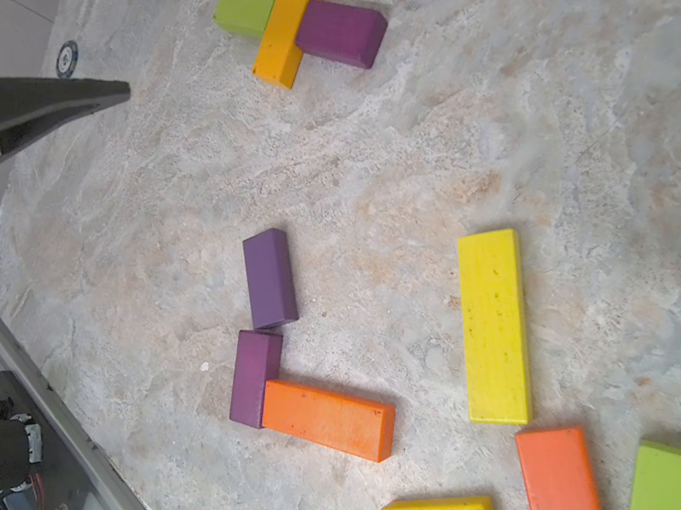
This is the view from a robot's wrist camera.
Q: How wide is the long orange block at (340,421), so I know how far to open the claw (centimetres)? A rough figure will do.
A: 3
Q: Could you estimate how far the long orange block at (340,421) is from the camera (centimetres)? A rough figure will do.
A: 28
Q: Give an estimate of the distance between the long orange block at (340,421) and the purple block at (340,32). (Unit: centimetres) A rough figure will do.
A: 23
